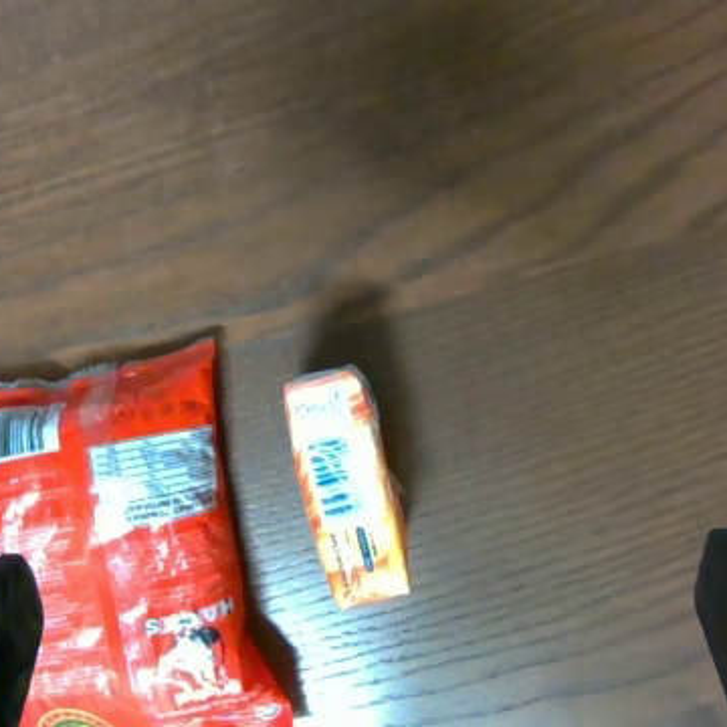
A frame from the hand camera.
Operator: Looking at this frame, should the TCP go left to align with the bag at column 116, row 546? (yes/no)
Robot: yes
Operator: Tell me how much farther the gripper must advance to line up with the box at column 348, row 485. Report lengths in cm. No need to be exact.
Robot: 10 cm
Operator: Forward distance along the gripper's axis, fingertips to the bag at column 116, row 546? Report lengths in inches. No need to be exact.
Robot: 4 in
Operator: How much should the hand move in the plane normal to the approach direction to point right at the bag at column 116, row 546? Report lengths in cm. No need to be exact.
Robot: left 8 cm / down 9 cm
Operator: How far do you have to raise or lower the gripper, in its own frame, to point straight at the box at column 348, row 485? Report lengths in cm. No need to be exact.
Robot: down 5 cm
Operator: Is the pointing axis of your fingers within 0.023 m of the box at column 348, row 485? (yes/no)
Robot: no
